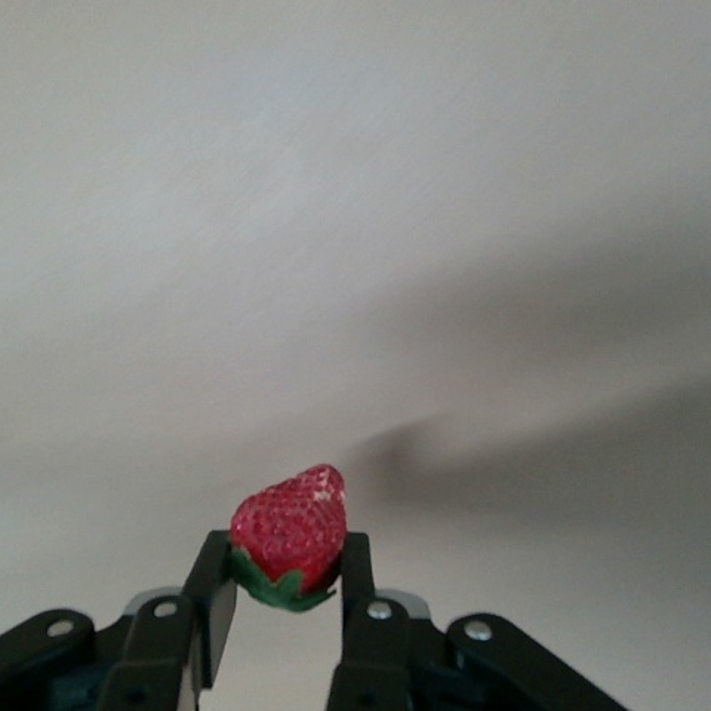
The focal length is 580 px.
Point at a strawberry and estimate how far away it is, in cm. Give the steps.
Location: (289, 526)
Endpoints: (288, 480), (288, 608)
Size in pixels = 608 - 480 = 128 px
Physical size ≈ 3.1 cm
Distance from the camera = focal length · physical size / size in pixels = 580 · 3.1 / 128 = 14.0 cm
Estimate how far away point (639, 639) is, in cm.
20.8
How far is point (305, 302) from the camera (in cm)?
20.9
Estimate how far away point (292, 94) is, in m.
0.195
